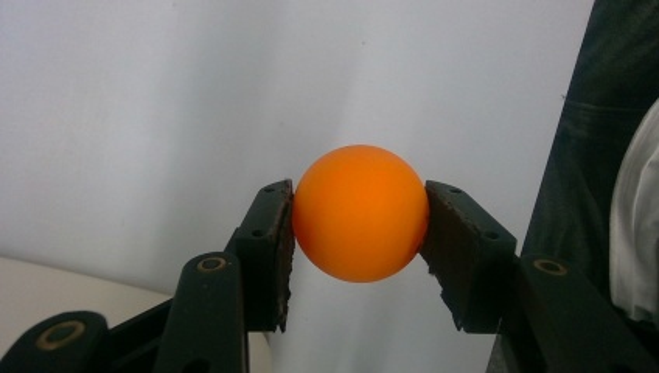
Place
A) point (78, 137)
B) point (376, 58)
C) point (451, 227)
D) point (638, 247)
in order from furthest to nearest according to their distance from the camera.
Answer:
point (638, 247), point (78, 137), point (376, 58), point (451, 227)

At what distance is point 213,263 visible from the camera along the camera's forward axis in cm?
6.5

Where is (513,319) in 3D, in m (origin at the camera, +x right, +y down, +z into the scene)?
(0.036, 0.026, 0.066)

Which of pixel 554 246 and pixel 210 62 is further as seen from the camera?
pixel 554 246

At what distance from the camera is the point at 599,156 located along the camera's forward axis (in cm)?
30.7

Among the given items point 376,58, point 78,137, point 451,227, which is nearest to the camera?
point 451,227

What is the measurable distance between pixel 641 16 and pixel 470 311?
0.360m

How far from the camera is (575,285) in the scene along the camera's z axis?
6.2 centimetres

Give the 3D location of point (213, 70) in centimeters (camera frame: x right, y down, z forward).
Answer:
(-7.8, -7.8, 22.5)

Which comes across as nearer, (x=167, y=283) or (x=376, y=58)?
(x=376, y=58)

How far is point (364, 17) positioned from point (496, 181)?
0.135 meters

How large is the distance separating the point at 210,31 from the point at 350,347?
23.7cm

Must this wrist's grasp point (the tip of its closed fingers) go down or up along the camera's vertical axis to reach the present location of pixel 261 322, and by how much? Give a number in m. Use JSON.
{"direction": "down", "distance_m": 0.021}

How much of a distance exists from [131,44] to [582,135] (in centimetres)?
38.3

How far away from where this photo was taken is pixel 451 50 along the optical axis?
0.694ft

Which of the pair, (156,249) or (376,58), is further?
(156,249)

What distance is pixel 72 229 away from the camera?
245 mm

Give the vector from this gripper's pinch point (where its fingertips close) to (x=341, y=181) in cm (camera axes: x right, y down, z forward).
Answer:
(-0.7, -0.9, -3.5)

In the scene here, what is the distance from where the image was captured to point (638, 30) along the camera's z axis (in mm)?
286

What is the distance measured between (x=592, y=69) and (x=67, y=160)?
0.438 metres

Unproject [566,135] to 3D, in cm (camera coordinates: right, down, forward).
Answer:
(22.6, -4.9, 31.9)

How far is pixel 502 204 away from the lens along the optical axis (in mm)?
219

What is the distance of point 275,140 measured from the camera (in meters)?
0.227

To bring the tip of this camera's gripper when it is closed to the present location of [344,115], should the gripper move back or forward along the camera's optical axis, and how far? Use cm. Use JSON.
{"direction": "forward", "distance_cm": 10.8}

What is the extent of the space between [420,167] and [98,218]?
0.230 m

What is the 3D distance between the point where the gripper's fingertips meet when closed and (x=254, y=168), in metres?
0.133

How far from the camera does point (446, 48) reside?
0.212 metres
